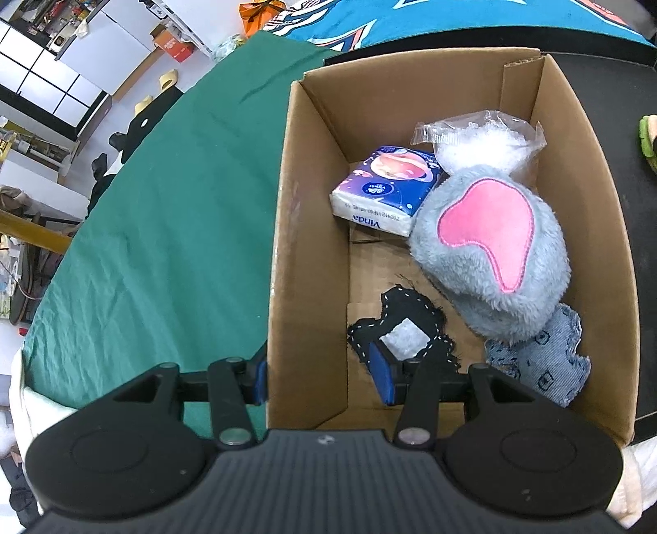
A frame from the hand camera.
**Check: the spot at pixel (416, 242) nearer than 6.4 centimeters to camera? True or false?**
False

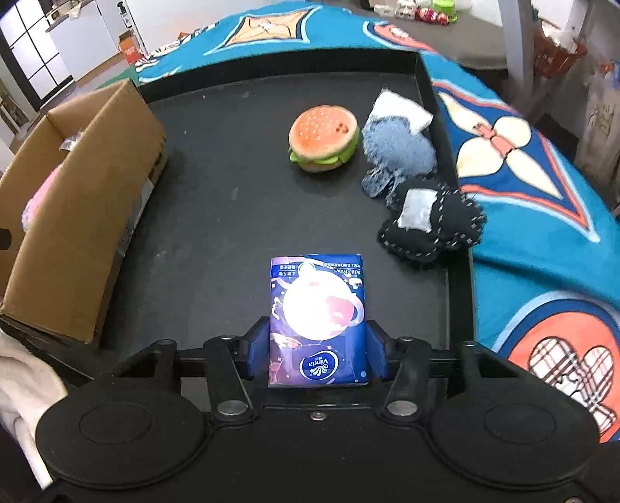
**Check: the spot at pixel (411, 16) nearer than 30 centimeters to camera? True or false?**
False

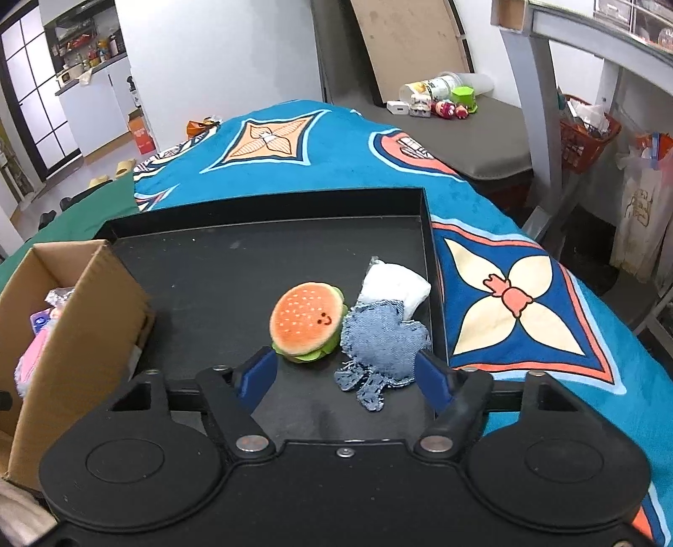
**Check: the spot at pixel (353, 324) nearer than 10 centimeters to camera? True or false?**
False

